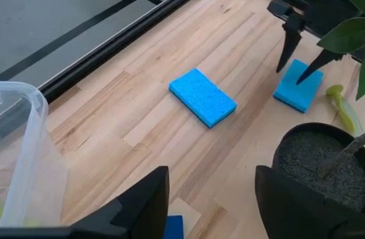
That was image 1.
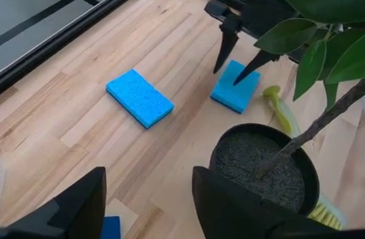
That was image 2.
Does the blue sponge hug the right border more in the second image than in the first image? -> no
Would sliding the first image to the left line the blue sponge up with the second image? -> yes
